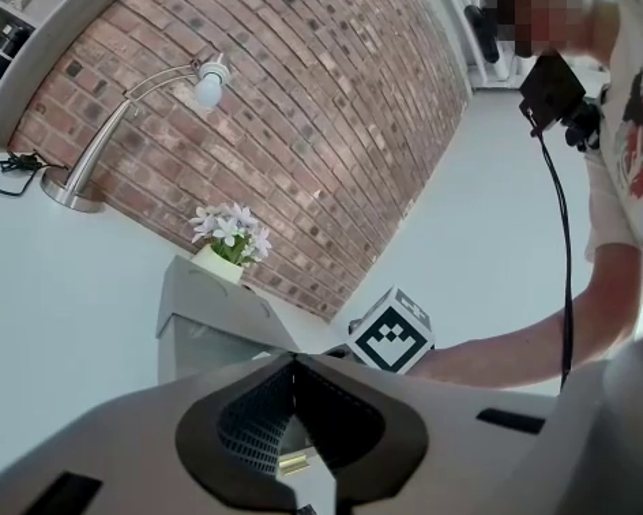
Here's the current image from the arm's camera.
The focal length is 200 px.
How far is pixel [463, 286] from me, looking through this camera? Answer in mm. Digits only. 817
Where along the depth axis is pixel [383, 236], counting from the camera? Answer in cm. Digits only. 104.0
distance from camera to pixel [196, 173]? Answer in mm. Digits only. 464
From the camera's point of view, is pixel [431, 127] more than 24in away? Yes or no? Yes.
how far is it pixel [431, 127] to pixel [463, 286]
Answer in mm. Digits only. 836
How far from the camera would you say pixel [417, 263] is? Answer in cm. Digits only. 96.9
